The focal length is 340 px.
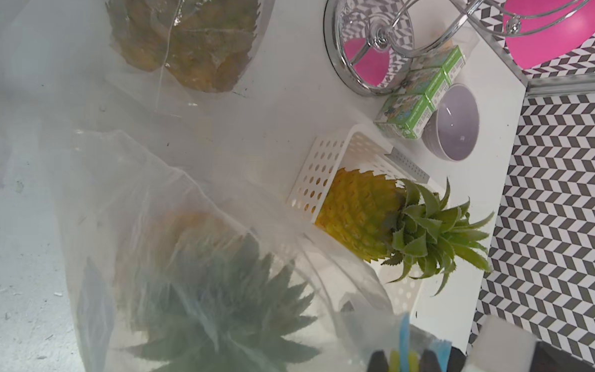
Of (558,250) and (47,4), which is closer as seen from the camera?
(47,4)

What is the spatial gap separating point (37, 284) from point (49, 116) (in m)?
0.129

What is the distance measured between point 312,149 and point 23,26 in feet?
0.871

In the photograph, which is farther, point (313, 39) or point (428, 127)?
point (428, 127)

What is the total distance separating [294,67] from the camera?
419 mm

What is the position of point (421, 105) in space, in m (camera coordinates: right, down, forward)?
(0.169, -0.102, 0.427)

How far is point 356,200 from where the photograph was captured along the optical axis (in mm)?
357

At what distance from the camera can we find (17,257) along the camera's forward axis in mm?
331

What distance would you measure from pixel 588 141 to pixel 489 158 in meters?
0.202

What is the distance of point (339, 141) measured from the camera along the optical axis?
0.376m

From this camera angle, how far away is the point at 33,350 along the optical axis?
34.6 cm

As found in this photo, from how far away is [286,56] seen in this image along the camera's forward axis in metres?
0.412

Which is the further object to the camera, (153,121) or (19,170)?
(153,121)

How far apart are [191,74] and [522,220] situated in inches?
28.77

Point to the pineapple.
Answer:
(200, 268)

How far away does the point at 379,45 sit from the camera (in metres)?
0.445

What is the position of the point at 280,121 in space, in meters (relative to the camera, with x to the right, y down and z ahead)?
(-0.016, -0.072, 0.418)

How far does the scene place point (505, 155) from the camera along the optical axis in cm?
71.2
